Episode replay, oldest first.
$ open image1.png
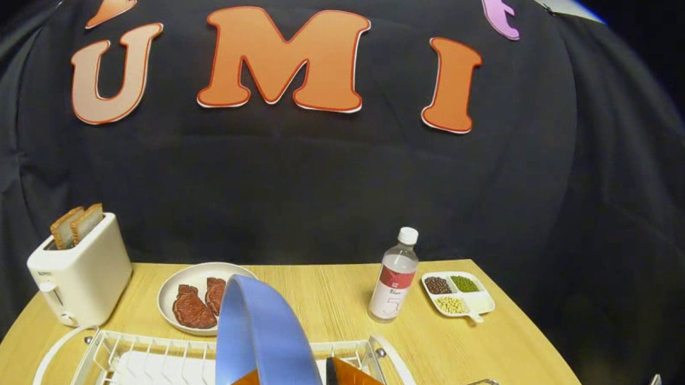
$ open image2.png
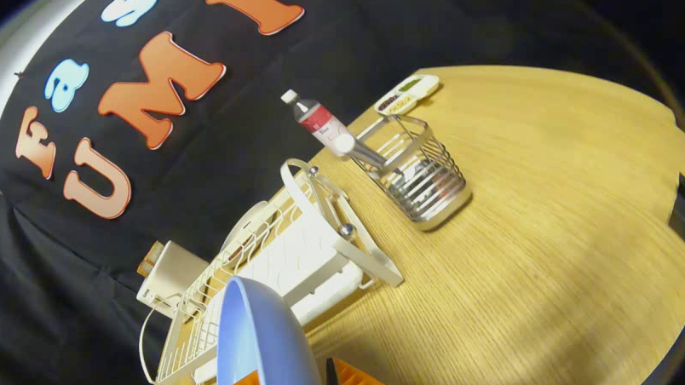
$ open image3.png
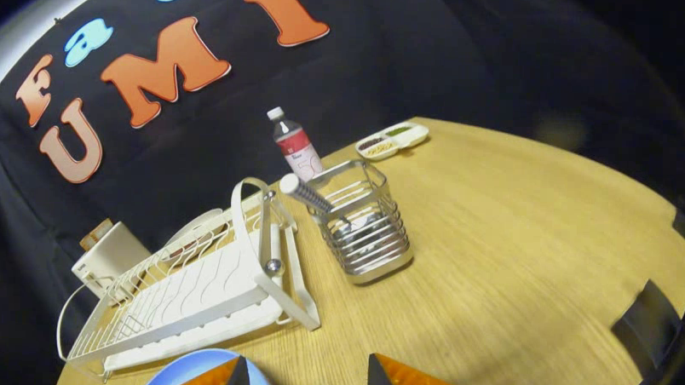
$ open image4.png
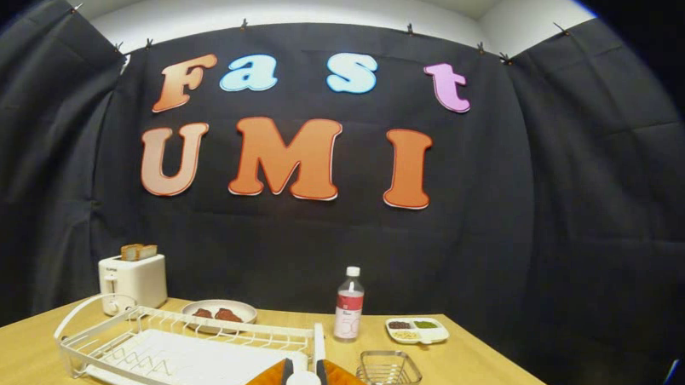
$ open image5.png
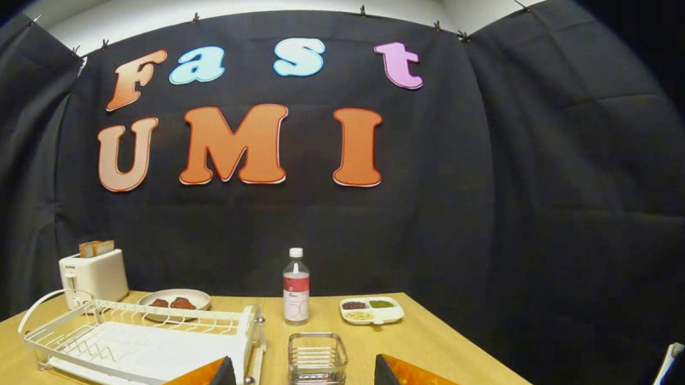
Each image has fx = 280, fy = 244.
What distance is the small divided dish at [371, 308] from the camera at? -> Approximately 620 mm
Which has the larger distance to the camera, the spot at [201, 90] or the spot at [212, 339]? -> The spot at [201, 90]
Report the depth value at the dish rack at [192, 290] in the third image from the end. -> Approximately 359 mm
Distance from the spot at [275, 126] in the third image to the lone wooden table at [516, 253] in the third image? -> Approximately 457 mm
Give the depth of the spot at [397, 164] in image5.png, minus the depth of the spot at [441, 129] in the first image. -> 257 mm
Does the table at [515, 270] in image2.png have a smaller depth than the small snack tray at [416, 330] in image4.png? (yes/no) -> Yes
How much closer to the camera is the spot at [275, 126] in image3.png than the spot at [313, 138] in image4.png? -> 391 mm
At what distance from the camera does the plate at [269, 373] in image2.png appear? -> Approximately 78 mm
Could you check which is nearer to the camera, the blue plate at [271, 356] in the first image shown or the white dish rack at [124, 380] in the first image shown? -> The blue plate
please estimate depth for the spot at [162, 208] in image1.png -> Approximately 590 mm
